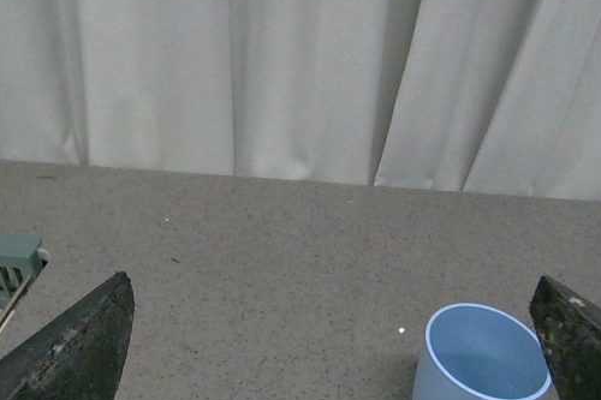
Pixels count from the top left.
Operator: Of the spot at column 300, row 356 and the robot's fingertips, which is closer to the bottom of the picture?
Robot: The spot at column 300, row 356 is closer to the bottom edge than the robot's fingertips.
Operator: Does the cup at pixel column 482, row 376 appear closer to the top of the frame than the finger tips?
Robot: No.
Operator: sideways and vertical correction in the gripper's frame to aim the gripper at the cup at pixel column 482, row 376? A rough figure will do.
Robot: Shift 5 inches to the right and 9 inches down.
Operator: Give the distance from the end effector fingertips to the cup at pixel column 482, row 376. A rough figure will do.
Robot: That's about 12 inches.
